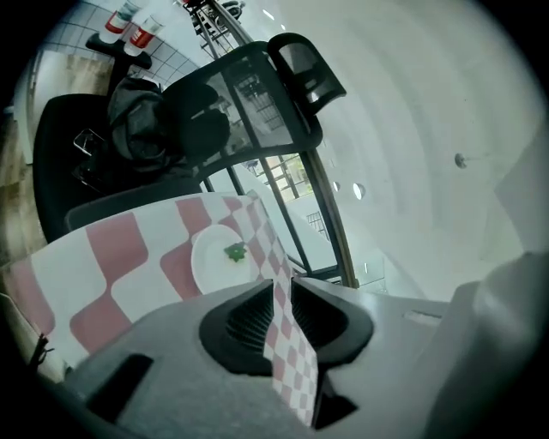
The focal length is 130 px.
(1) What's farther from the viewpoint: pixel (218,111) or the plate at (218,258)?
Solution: The more distant is pixel (218,111).
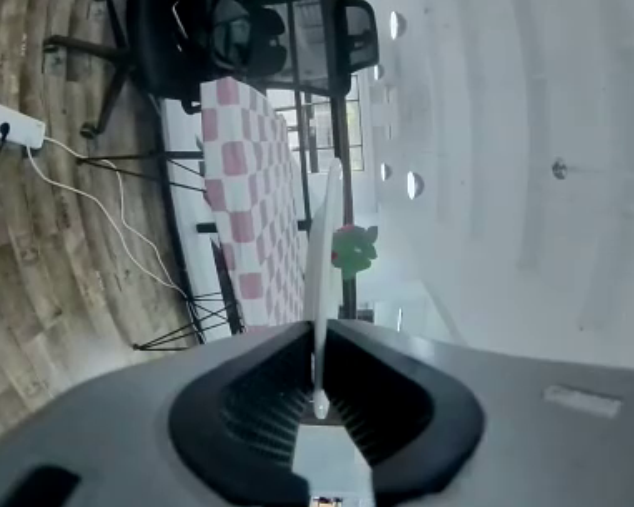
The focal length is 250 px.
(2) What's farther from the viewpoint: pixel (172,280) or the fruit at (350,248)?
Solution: The more distant is pixel (172,280).
